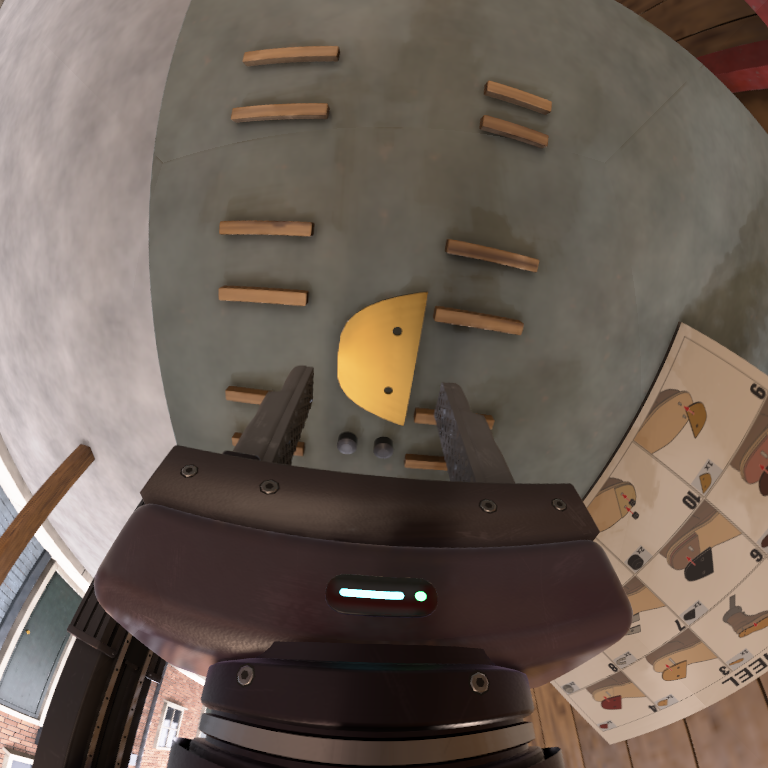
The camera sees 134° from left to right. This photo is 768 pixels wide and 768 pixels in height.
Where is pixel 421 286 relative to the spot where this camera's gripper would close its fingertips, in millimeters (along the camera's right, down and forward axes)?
(26, -60, 19)

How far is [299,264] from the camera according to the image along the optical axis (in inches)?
6.91

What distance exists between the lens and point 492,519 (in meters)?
0.07

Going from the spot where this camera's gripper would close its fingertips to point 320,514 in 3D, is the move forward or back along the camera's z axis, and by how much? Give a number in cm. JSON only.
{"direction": "back", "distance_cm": 10.1}

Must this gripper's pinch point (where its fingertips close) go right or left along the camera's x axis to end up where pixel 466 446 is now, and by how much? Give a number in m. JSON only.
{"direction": "right", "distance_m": 0.034}

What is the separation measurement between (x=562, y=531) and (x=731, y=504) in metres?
0.25

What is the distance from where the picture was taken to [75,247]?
788 mm

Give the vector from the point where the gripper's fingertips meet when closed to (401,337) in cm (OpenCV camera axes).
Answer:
(1.4, -3.2, 3.0)

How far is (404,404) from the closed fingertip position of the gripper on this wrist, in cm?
5.5

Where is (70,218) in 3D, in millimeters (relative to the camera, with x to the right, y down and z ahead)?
(-1219, -643, 731)

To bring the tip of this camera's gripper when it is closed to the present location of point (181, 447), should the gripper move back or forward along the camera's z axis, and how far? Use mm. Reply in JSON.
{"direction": "back", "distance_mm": 91}

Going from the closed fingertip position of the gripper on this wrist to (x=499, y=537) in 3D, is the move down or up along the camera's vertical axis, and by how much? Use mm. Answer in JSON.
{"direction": "down", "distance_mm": 29}

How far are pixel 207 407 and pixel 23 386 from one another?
7.028 feet

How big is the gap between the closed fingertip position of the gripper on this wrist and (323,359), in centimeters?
5.5

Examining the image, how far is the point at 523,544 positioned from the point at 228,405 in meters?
0.21

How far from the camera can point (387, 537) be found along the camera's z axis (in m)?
0.06

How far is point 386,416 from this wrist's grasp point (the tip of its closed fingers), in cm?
5.8

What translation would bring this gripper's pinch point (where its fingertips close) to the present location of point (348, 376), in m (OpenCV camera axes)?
(-0.018, -0.009, 0.041)

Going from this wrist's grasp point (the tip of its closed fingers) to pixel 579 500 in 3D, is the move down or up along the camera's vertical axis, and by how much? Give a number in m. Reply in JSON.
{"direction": "down", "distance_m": 0.028}

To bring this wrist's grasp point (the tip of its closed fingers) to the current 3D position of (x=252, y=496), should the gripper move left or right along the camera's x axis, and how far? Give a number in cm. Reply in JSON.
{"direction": "left", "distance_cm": 2.4}
